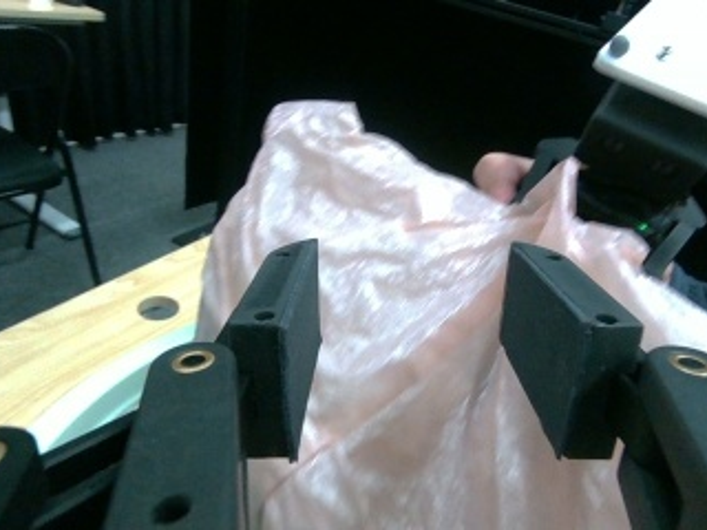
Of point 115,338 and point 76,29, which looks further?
point 76,29

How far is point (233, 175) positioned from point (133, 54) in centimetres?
114.8

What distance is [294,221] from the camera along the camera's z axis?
0.167m

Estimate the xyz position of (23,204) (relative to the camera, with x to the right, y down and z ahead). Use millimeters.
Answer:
(-1184, -218, 1750)

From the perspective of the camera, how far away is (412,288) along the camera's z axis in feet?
0.469

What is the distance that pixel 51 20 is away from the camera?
1388 millimetres

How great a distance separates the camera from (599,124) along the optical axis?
0.164m

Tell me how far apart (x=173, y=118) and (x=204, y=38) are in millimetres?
1359

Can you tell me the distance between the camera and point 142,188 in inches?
83.01

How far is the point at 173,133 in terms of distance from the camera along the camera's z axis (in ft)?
8.865

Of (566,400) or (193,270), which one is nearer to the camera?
(566,400)

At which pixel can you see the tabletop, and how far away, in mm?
(157, 308), 629 mm

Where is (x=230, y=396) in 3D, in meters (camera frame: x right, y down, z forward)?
(-0.016, 0.017, 0.062)

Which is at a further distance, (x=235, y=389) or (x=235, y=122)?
(x=235, y=122)

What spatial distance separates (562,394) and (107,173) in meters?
2.423

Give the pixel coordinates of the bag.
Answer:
(398, 221)

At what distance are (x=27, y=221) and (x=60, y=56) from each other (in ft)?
2.556

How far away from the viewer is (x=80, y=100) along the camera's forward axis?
7.266 ft

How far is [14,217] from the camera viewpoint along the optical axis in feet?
5.592
